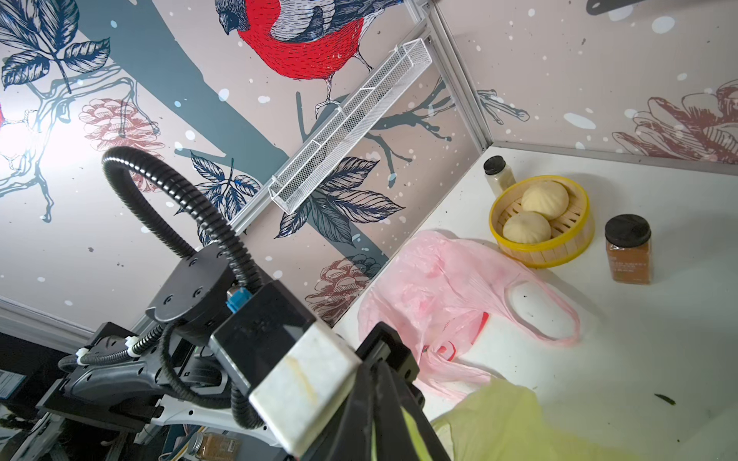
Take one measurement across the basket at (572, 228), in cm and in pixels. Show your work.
True size ≈ 17.1 cm
Edges: (530, 178), (553, 266)
Size in the image = √((553 - 530)² + (266 - 178)²) = 91 px
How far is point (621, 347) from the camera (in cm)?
35.4
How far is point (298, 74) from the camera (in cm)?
57.3
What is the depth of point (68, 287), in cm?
52.5
